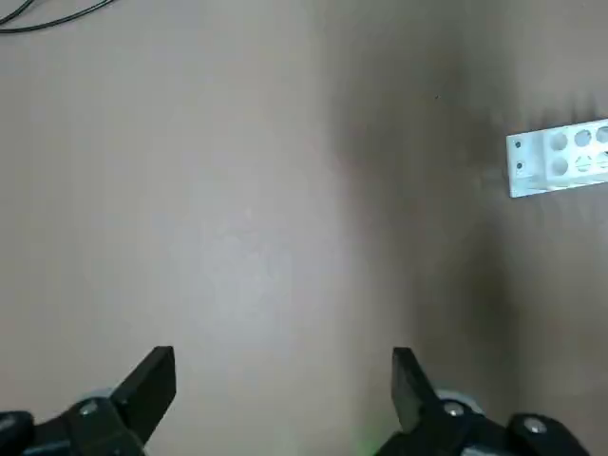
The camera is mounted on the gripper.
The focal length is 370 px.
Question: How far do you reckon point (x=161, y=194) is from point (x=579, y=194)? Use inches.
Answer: 27.2 inches

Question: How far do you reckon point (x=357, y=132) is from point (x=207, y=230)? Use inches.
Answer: 11.4 inches

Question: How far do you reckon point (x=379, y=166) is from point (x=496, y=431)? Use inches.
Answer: 20.8 inches

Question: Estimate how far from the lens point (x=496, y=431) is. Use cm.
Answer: 9.4 centimeters

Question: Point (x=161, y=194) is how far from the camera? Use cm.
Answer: 59.8 centimeters

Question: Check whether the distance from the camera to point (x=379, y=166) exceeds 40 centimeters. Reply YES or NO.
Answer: YES

